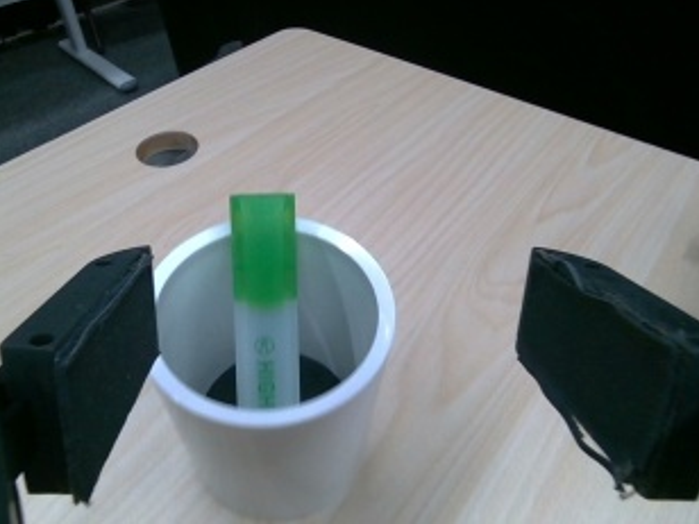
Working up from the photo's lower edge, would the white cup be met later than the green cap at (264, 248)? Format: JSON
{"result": "no"}

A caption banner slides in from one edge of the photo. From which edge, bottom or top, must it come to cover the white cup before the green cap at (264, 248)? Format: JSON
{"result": "bottom"}

